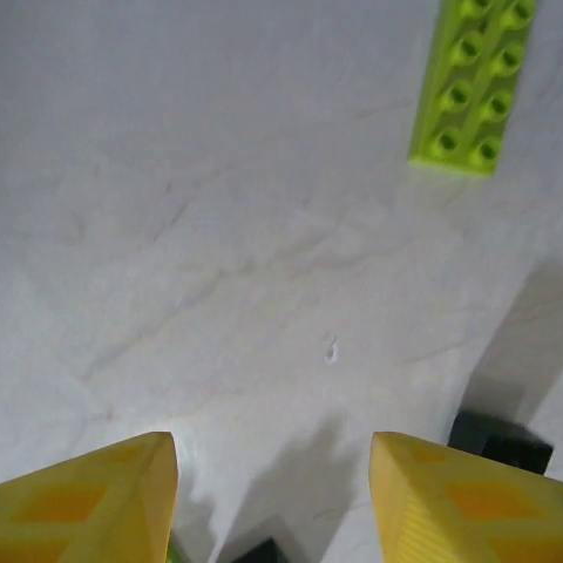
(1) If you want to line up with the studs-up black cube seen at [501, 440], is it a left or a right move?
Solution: Right, as far as I can tell.
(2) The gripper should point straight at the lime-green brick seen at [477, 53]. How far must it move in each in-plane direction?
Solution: Jog 7.2 cm to the right and 7.5 cm up.
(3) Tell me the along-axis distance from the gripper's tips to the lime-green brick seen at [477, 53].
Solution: About 10.8 cm along the axis.
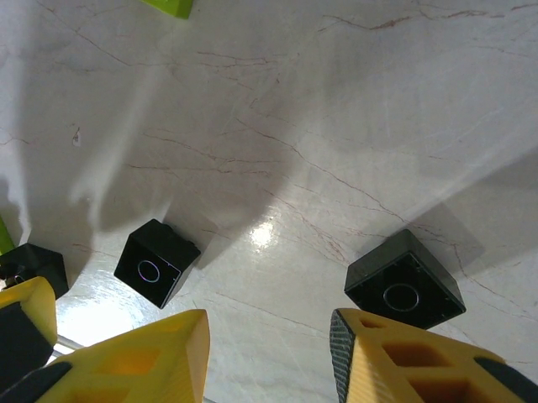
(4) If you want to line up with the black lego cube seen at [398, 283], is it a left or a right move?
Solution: Right, as far as I can tell.
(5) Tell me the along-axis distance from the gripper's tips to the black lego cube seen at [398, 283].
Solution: About 3.1 cm along the axis.
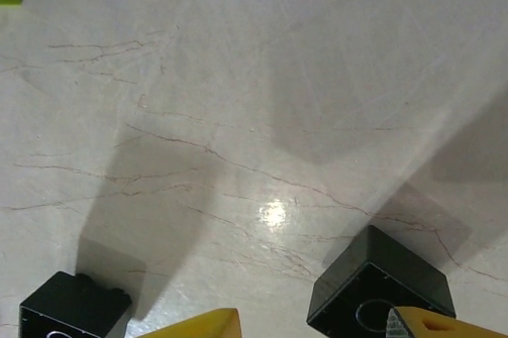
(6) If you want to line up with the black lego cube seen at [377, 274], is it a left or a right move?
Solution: Right, as far as I can tell.
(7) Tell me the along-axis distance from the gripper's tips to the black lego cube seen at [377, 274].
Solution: About 1.9 cm along the axis.
